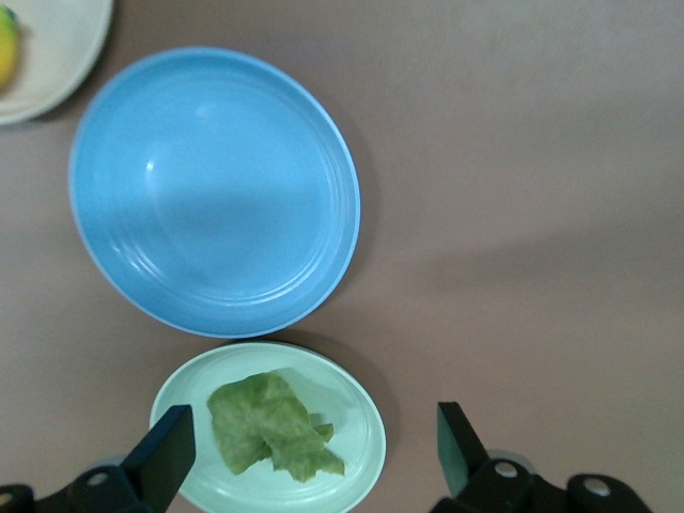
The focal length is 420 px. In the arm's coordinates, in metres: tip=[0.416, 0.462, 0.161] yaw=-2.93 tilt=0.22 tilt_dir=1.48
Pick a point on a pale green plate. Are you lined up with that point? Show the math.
Pale green plate: pixel (331, 394)
Where the gripper would land: (339, 281)
Gap right in the image ≈ -0.009 m
Gap up in the image ≈ -0.108 m
Image right, in the arm's axes = (cos(yaw), sin(yaw)) = (cos(-2.93), sin(-2.93)) = (-0.978, -0.210)
Image up, in the arm's axes = (-sin(yaw), cos(yaw)) = (0.210, -0.978)
Move = gap right × image right + gap up × image up = -0.009 × (-0.978, -0.210) + (-0.108) × (0.210, -0.978) = (-0.014, 0.108) m
Goal = tip + move = (0.416, 0.462) + (-0.014, 0.108) = (0.402, 0.570) m
Distance to move = √((-0.014)² + 0.108²) = 0.109 m
Lined up (within 0.02 m)? 0.109 ≥ 0.02, so no
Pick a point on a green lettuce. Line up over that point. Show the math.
Green lettuce: pixel (260, 419)
Where the gripper would land: (339, 281)
Gap right in the image ≈ -0.066 m
Gap up in the image ≈ -0.120 m
Image right, in the arm's axes = (cos(yaw), sin(yaw)) = (cos(-2.93), sin(-2.93)) = (-0.978, -0.210)
Image up, in the arm's axes = (-sin(yaw), cos(yaw)) = (0.210, -0.978)
Move = gap right × image right + gap up × image up = -0.066 × (-0.978, -0.210) + (-0.120) × (0.210, -0.978) = (0.039, 0.131) m
Goal = tip + move = (0.416, 0.462) + (0.039, 0.131) = (0.455, 0.593) m
Distance to move = √(0.039² + 0.131²) = 0.137 m
Lined up before moving (within 0.02 m)? 0.137 ≥ 0.02, so no
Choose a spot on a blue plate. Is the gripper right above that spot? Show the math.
Blue plate: pixel (215, 186)
Where the gripper would land: (339, 281)
Gap right in the image ≈ -0.090 m
Gap up in the image ≈ 0.063 m
Image right, in the arm's axes = (cos(yaw), sin(yaw)) = (cos(-2.93), sin(-2.93)) = (-0.978, -0.210)
Image up, in the arm's axes = (-sin(yaw), cos(yaw)) = (0.210, -0.978)
Move = gap right × image right + gap up × image up = -0.090 × (-0.978, -0.210) + 0.063 × (0.210, -0.978) = (0.101, -0.043) m
Goal = tip + move = (0.416, 0.462) + (0.101, -0.043) = (0.517, 0.419) m
Distance to move = √(0.101² + (-0.043)²) = 0.110 m
Lined up (within 0.02 m)? 0.110 ≥ 0.02, so no
